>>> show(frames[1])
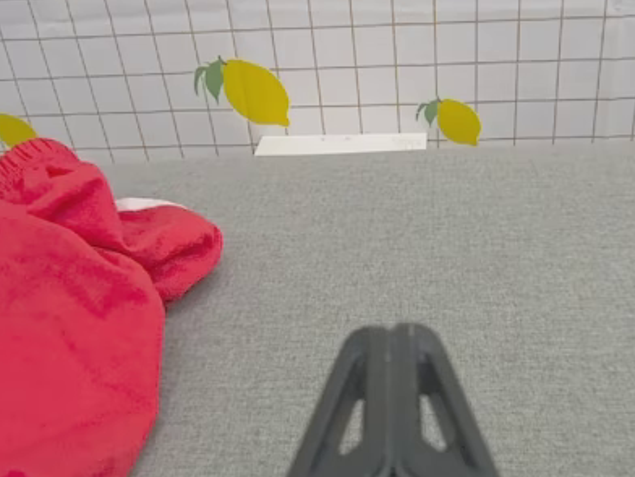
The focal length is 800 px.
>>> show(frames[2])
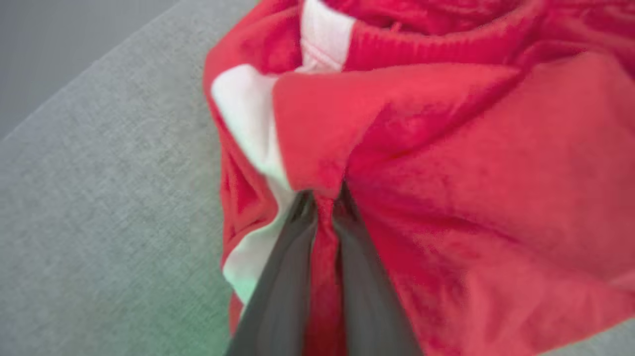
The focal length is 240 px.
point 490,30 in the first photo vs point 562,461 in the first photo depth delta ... 666 millimetres.
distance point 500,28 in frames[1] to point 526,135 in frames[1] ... 141 millimetres.
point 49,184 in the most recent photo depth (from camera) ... 107 millimetres.
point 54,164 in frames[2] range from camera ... 108 millimetres.
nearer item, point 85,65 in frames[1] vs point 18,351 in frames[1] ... Point 18,351 in frames[1].
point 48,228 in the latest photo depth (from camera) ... 103 millimetres.
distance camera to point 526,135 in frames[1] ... 997 millimetres.
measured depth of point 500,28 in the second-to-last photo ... 933 millimetres.
